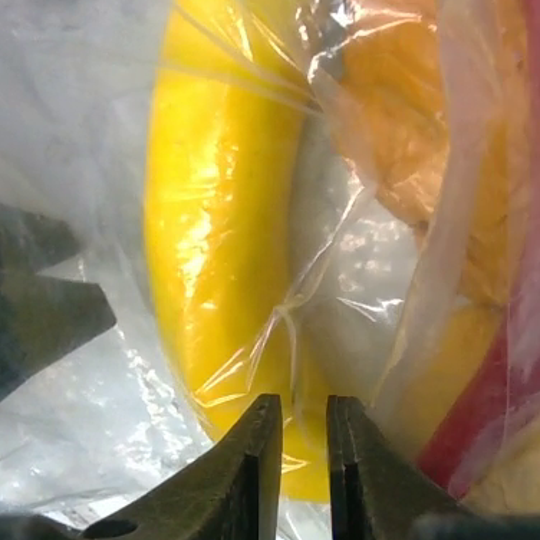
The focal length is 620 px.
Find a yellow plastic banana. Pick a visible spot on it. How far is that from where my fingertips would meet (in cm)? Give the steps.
Where the fingertips would meet: at (306, 407), depth ≈ 14.9 cm
Yellow plastic banana: at (221, 128), depth ≈ 13.2 cm
Forward = object depth - fingertip depth = 13.2 - 14.9 = -1.7 cm
Right of the fingertips ≈ -1.7 cm
Down from the fingertips ≈ -6.1 cm
Distance = √(forward² + right² + down²) = √((-1.7)² + (-1.7)² + (-6.1)²) = 6.6 cm
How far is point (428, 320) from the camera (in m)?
0.136
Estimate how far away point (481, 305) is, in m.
0.131
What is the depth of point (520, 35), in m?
0.109
